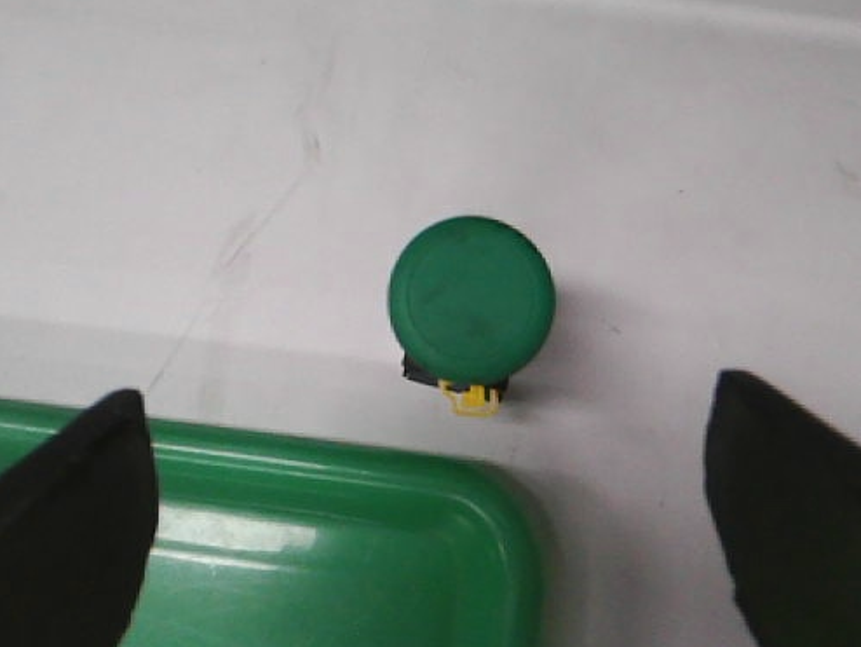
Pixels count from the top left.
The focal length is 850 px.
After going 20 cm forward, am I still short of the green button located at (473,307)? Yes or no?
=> No
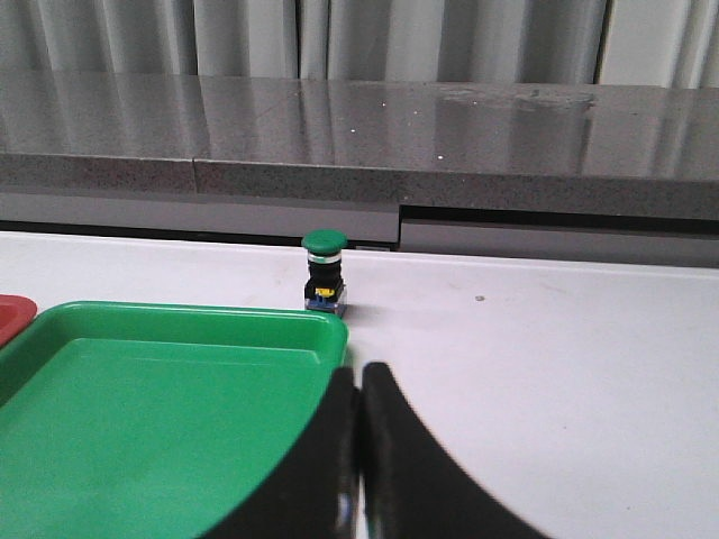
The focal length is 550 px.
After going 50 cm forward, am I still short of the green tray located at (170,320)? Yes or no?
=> No
